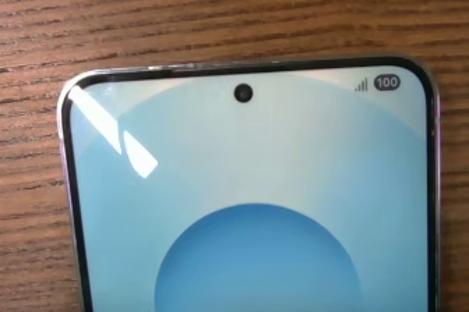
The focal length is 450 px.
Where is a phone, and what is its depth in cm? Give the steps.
Location: (253, 169)
Opposite edges: (77, 250), (436, 250)
Apparent size = 436 - 77 = 359 px
Physical size ≈ 7.3 cm
Depth = focal length · physical size / apparent size = 450 · 7.3 / 359 = 9.2 cm
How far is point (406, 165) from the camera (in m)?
0.088
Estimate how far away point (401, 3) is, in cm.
8.9
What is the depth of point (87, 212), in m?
0.089
